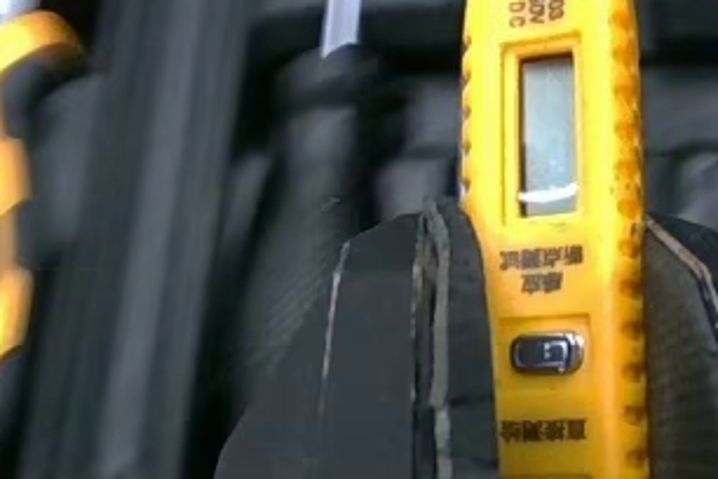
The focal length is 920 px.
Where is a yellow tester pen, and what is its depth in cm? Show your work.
Pixel: (550, 24)
Endpoints: (462, 179), (640, 173)
Size in pixels = √((640 − 462)² + (179 − 173)²) = 178 px
Actual size ≈ 1.8 cm
Depth = focal length × actual size / size in pixels = 920 × 1.8 / 178 = 9.3 cm
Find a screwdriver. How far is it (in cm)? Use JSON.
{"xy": [315, 207], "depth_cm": 16.7}
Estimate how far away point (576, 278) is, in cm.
8.7
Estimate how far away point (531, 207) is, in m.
0.091
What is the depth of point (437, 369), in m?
0.067
